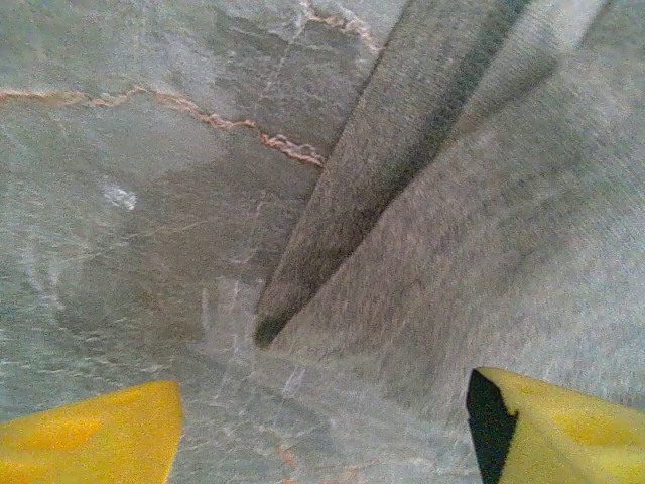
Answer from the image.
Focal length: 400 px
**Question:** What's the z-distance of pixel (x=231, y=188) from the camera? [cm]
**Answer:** 9.1 cm

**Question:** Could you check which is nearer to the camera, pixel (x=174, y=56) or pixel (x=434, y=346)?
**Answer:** pixel (x=174, y=56)

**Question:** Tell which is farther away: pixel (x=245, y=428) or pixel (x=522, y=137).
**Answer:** pixel (x=245, y=428)

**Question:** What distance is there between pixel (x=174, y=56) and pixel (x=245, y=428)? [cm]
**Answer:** 10.2 cm

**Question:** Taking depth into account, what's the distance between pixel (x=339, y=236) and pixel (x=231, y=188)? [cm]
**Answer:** 2.8 cm

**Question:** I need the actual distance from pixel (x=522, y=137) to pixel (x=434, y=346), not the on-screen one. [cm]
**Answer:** 6.0 cm

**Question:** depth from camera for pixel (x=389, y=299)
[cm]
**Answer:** 10.6 cm

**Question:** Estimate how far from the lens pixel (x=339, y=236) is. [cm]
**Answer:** 9.7 cm

